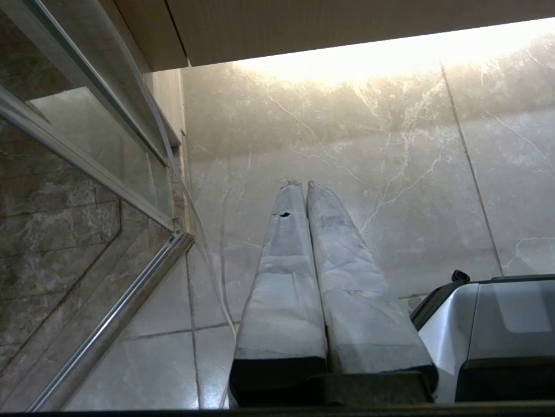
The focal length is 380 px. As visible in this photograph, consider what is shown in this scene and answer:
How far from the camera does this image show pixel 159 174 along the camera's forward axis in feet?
2.16

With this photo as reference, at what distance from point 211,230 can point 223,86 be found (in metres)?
0.30

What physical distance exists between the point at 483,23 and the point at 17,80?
597mm

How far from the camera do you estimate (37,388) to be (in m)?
0.59

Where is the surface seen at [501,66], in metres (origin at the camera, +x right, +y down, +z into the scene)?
(0.466, -0.294, 0.787)

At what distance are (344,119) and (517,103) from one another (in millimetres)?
355

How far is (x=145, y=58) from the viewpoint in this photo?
0.52 m

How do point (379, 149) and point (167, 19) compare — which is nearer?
point (167, 19)

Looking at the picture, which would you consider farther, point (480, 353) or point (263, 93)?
point (263, 93)

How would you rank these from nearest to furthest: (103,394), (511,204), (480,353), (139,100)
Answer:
(480,353) → (139,100) → (103,394) → (511,204)

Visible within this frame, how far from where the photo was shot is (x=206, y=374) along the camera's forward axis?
0.62 meters

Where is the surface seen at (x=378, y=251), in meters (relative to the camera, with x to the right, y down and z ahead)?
(0.185, 0.078, 0.686)

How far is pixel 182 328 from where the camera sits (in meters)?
0.64

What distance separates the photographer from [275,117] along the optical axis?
0.75 m

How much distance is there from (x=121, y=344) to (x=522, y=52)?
97.7 centimetres

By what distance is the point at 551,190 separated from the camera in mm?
717

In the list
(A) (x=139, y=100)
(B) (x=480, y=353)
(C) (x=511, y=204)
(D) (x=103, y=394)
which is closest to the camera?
(B) (x=480, y=353)

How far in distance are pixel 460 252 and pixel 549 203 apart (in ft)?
0.66

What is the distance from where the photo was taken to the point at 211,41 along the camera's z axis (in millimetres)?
510

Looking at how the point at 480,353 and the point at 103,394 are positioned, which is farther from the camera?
the point at 103,394

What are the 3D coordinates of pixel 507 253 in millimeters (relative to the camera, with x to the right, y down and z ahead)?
(421, 82, 687)

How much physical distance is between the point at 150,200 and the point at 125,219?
0.498 ft

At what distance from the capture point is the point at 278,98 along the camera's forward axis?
0.76 m
